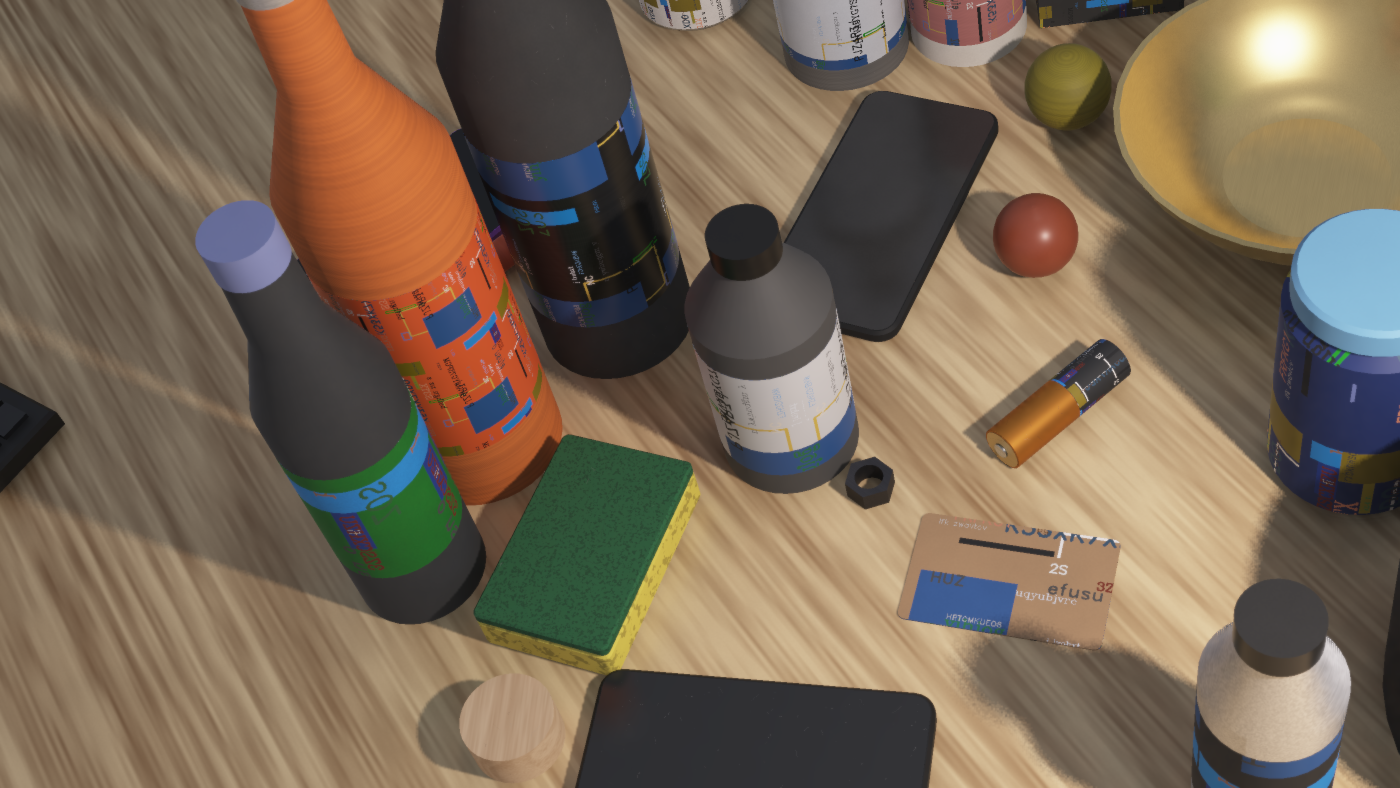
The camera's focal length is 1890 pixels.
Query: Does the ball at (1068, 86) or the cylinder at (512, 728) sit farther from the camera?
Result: The ball
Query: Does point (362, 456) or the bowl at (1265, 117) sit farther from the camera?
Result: The bowl at (1265, 117)
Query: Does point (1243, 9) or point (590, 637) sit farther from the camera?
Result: Point (1243, 9)
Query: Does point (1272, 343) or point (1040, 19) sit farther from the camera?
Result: Point (1040, 19)
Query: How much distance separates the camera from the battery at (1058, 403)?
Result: 32.7 in
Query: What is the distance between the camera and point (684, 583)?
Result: 32.8 in
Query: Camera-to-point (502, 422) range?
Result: 33.1 in
